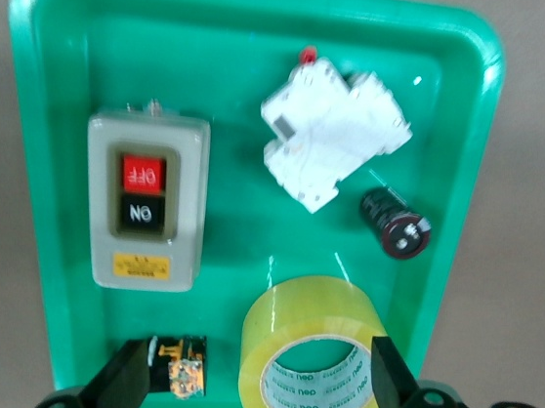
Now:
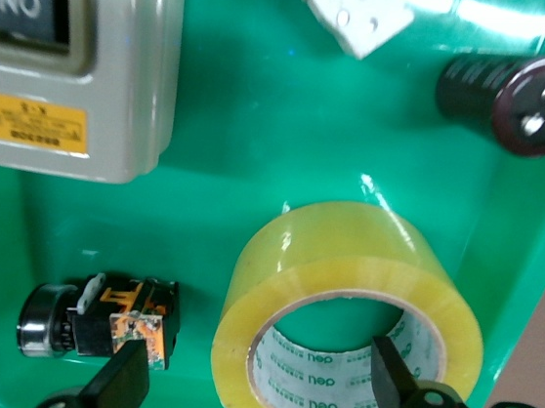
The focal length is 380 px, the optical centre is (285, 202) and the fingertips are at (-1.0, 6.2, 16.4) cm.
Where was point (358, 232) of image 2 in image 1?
[321, 300]
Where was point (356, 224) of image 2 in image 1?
[320, 294]
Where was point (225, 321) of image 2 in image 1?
[246, 362]
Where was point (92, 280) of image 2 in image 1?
[151, 342]
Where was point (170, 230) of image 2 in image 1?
[199, 303]
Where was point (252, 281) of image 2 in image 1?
[260, 336]
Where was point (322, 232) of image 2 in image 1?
[299, 300]
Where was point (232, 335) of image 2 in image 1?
[251, 370]
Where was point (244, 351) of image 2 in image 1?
[258, 379]
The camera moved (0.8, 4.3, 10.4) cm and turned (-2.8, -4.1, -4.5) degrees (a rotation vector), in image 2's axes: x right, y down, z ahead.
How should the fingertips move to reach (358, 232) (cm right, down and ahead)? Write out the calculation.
Match in image 1: (321, 300)
Lens distortion: small
Without the rotation = (321, 300) rotated by (2.8, 4.1, 4.5) degrees = (341, 285)
Shift in y = 285 - 232 = 53 px
Pixels from centre = 285 - 202 = 83 px
Depth = (focal length * move down - pixels from centre * move ahead) / shift = (380 * 4.3 - 83 * 10.4) / 53 = (1634 - 863.2) / 53 = 770.8 / 53 = 14.5 cm
Right of the camera = (x - centre x) * depth / focal length = (358 - 285) * 14.5 / 380 = 2.8 cm
Down from the camera = (y - centre y) * depth / focal length = (232 - 202) * 14.5 / 380 = 1.1 cm
Offset = (right, down, depth) - fingertips = (2.8, 1.1, 14.5) - (-1.0, 6.2, 16.4) = (3.8, -5.1, -1.9) cm
Between the fingers? no
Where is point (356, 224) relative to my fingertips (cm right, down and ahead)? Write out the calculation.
Match in image 1: (320, 294)
Lens distortion: small
Without the rotation = (320, 294) rotated by (2.8, 4.1, 4.5) degrees = (340, 279)
Shift in y = 279 - 224 = 55 px
Pixels from centre = 279 - 202 = 77 px
Depth = (focal length * move down - pixels from centre * move ahead) / shift = (380 * 4.3 - 77 * 10.4) / 55 = (1634 - 800.8) / 55 = 833.2 / 55 = 15.1 cm
Right of the camera = (x - centre x) * depth / focal length = (356 - 285) * 15.1 / 380 = 2.8 cm
Down from the camera = (y - centre y) * depth / focal length = (224 - 202) * 15.1 / 380 = 0.9 cm
Offset = (right, down, depth) - fingertips = (2.8, 0.9, 15.1) - (-1.0, 6.2, 16.4) = (3.8, -5.3, -1.3) cm
Between the fingers? no
